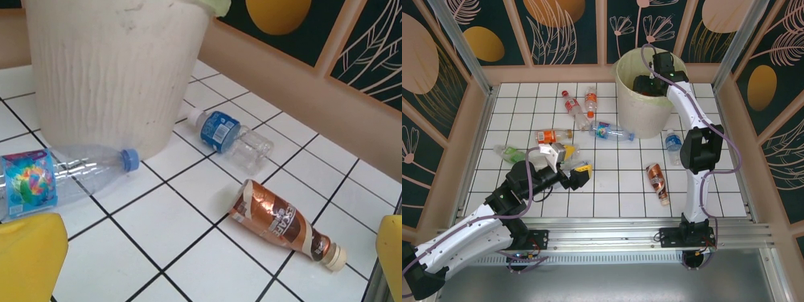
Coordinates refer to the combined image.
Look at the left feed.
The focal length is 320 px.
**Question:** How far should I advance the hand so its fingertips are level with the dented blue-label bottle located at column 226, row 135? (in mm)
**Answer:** 396 mm

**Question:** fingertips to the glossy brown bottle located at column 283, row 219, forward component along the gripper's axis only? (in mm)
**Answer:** 239 mm

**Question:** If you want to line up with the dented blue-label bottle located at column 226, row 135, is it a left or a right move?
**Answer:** right

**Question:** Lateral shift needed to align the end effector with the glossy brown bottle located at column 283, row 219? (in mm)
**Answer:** right 83 mm

